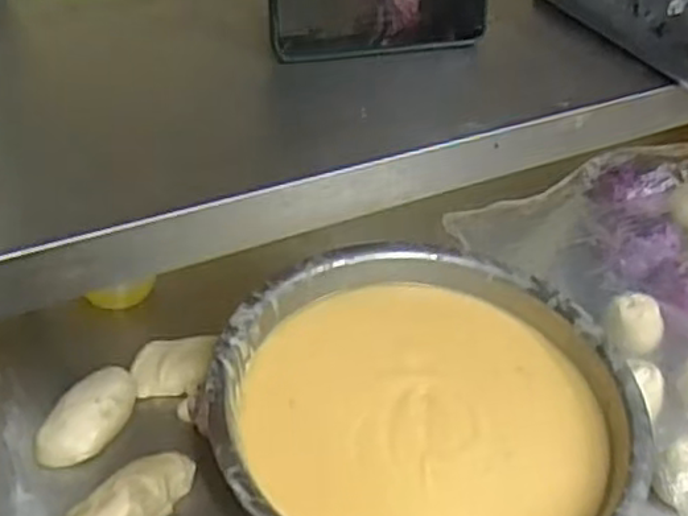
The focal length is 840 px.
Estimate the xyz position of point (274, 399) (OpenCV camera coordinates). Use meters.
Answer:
(-0.053, 0.107, 0.642)

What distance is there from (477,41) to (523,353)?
0.850 ft

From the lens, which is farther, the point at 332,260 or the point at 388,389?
the point at 332,260

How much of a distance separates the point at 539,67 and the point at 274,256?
35.5cm

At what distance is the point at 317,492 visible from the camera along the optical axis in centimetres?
59.4

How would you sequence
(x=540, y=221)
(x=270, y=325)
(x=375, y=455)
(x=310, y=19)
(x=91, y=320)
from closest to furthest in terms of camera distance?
(x=310, y=19)
(x=375, y=455)
(x=270, y=325)
(x=91, y=320)
(x=540, y=221)

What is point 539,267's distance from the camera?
810mm

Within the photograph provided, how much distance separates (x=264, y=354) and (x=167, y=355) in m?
0.10

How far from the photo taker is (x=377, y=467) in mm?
610

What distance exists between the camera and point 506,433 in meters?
0.64

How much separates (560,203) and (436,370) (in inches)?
13.88

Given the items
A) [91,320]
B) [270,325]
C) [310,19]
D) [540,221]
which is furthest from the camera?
[540,221]

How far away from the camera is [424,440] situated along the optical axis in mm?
627

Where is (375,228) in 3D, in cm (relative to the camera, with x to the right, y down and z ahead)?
(3.4, -3.1, 89.4)

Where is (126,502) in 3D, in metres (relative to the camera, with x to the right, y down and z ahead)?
(-0.157, 0.176, 0.611)

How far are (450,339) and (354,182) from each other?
0.774 feet

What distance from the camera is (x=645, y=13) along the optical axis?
0.60 metres

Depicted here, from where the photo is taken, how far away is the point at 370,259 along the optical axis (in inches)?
28.78

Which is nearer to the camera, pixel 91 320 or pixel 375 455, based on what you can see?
pixel 375 455

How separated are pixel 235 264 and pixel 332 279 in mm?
163

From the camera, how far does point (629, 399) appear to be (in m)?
0.64

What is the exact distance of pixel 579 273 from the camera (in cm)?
81.9

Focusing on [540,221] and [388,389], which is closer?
[388,389]
